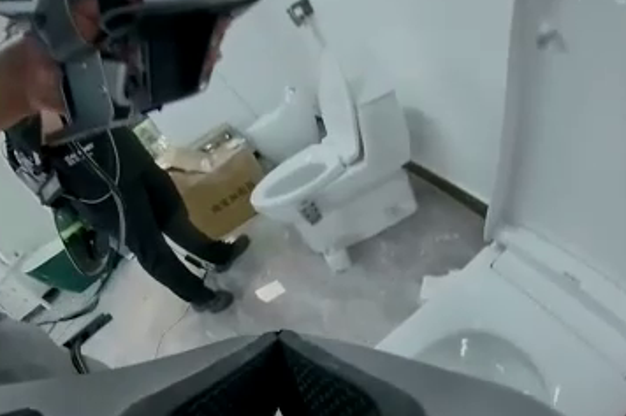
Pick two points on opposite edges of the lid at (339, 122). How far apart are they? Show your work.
Physical span ≈ 43.7 cm
Opposite edges: (330, 52), (345, 164)
Span in the image = sqrt((345 - 330)^2 + (164 - 52)^2) = 113 px
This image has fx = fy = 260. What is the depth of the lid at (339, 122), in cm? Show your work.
Depth = focal length * physical span / span in the image = 260 * 43.7 / 113 = 100.5 cm
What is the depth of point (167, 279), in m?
1.23
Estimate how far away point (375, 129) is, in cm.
93.5
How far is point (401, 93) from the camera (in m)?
1.09
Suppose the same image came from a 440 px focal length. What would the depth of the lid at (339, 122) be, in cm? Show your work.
Depth = focal length * physical span / span in the image = 440 * 43.7 / 113 = 170.2 cm
